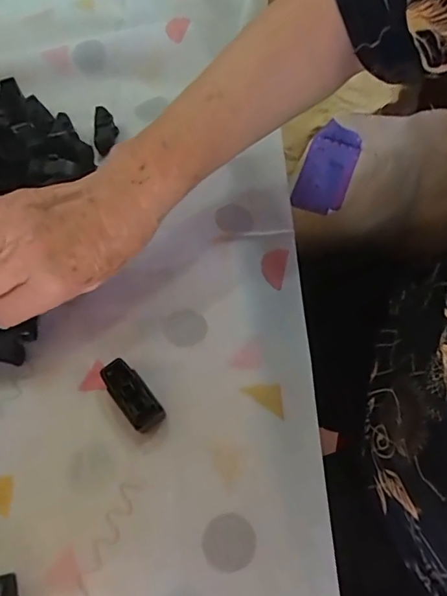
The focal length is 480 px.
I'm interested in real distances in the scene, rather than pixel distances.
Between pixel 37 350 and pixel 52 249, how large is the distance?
0.093 metres

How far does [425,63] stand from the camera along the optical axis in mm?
293

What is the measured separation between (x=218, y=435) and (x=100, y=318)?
0.407 ft

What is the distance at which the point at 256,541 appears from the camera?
0.948 ft

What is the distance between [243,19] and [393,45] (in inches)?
10.70

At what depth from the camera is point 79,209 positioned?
0.309m

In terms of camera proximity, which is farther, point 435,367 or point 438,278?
point 438,278

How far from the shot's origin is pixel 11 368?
0.351m

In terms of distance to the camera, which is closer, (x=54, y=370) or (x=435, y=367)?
(x=435, y=367)

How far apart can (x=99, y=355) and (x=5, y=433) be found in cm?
8.0

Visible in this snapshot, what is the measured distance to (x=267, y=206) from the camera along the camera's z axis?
410mm

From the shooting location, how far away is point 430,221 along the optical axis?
1.515ft

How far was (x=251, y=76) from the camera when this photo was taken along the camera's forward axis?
31.9cm

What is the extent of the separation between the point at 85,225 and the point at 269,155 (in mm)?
187

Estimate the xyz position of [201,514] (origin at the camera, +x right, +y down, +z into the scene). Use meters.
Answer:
(-0.014, 0.136, 0.299)

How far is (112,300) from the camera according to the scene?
0.363 m

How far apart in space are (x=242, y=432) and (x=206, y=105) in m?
0.220

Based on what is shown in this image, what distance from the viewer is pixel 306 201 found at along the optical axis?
0.476 meters

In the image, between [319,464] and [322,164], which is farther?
[322,164]

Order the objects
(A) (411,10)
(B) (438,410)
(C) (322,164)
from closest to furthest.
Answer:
(A) (411,10), (B) (438,410), (C) (322,164)

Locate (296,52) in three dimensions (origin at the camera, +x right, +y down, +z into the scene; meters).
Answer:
(0.049, -0.166, 0.322)

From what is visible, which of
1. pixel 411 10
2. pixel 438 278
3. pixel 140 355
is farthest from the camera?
pixel 438 278

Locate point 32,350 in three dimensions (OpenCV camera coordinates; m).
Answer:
(-0.143, 0.039, 0.356)
